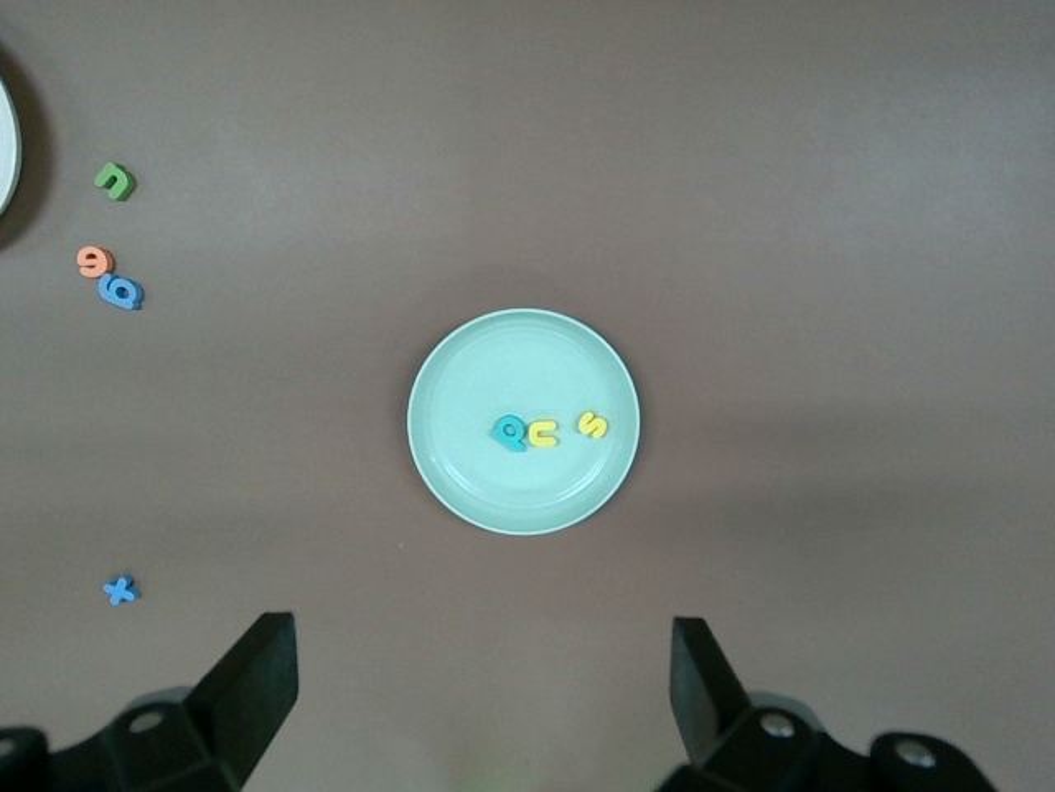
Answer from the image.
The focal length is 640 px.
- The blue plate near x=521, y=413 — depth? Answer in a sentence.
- Seen from the camera, the blue plate near x=521, y=413 lies at a depth of 22.2 in.
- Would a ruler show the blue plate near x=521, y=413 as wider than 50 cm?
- nope
